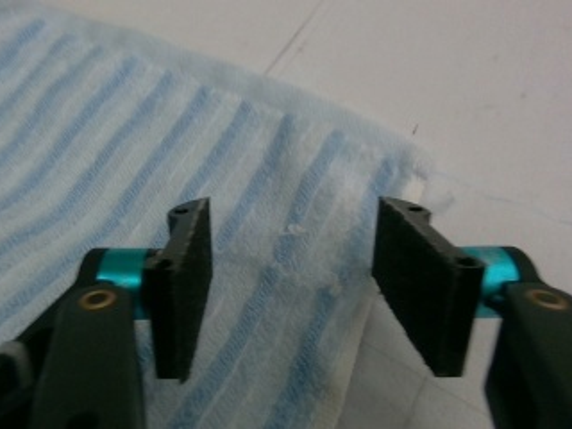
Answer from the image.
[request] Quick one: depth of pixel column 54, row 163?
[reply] 136 mm
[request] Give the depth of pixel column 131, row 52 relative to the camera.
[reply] 159 mm
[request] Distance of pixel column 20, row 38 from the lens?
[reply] 166 mm
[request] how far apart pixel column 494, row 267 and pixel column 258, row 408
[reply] 67 mm
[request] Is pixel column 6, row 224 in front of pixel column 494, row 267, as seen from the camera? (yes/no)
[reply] No
